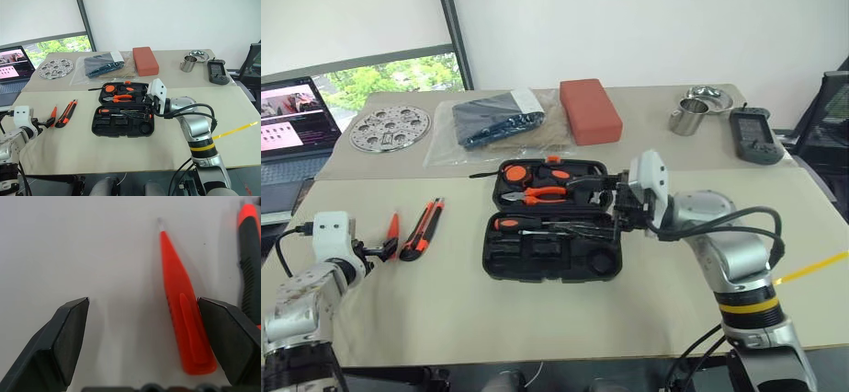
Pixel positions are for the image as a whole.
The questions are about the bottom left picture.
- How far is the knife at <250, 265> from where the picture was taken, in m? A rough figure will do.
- approx. 0.11 m
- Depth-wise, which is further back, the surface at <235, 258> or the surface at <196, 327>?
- the surface at <235, 258>
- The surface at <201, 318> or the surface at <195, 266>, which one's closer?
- the surface at <201, 318>
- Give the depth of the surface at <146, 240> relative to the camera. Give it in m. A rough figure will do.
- approx. 0.14 m
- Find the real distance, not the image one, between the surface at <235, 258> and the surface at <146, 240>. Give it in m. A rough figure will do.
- approx. 0.07 m
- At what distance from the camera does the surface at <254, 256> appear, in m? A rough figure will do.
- approx. 0.11 m
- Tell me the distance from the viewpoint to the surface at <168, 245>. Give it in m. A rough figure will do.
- approx. 0.13 m
